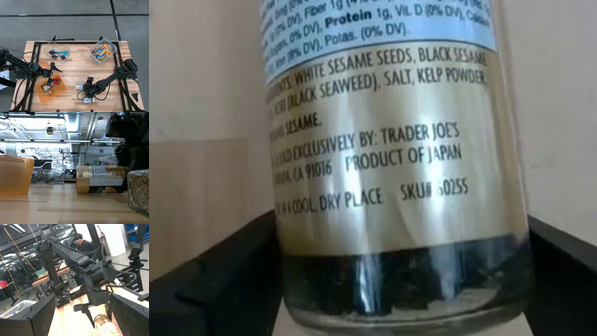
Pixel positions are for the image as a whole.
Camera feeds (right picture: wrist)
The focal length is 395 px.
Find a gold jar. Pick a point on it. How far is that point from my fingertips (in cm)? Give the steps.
Where the fingertips would meet: at (400, 228), depth ≈ 10.9 cm
Gold jar: at (391, 148), depth ≈ 7.3 cm
Ahead = object depth - fingertip depth = 7.3 - 10.9 = -3.6 cm
Right of the fingertips ≈ -0.5 cm
Down from the fingertips ≈ -2.1 cm
Straight-line distance = √(ahead² + right² + down²) = √((-3.6)² + (-0.5)² + (-2.1)²) = 4.2 cm
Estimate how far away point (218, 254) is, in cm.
7.7
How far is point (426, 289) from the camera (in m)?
0.069
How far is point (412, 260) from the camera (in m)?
0.070
